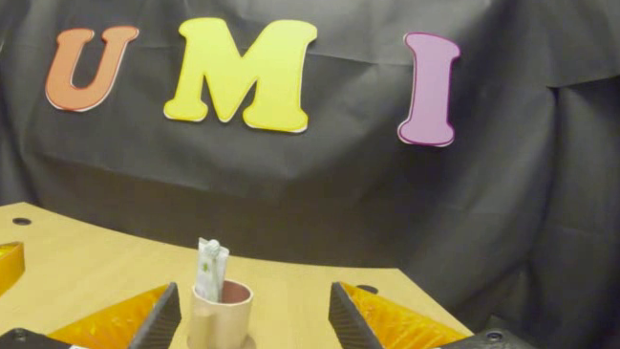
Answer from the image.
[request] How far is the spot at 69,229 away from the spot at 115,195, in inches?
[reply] Just about 6.8 in.
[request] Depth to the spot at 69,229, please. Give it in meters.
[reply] Around 0.606 m.
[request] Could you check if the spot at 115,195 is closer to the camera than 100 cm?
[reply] Yes
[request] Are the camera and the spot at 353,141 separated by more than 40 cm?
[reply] Yes
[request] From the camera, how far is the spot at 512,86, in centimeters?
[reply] It's about 66.8 cm away.
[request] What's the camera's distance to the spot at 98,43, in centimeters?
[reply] The camera is 67.1 cm from the spot at 98,43.
